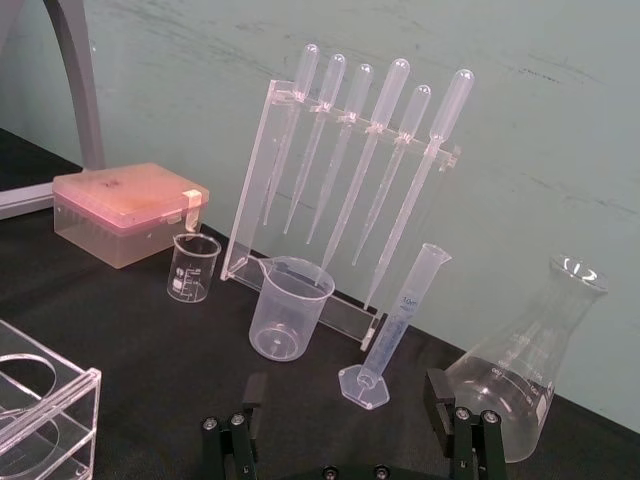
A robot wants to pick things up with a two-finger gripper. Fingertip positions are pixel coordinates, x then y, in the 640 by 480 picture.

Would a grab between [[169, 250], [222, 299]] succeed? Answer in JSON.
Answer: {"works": true}

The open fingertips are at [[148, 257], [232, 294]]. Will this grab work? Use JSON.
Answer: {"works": true}

